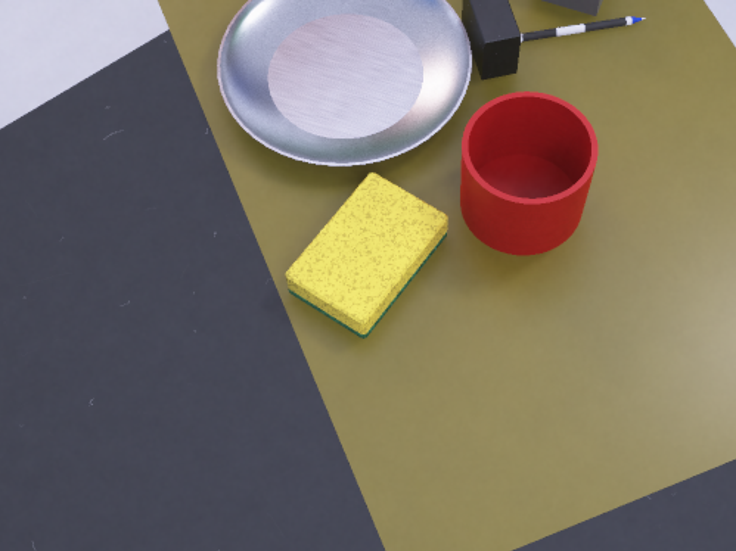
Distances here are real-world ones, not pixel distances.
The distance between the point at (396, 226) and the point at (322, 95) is 16.0cm.
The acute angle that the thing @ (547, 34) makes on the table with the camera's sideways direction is 10°.
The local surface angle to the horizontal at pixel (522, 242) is 89°.
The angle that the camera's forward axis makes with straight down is 29°.
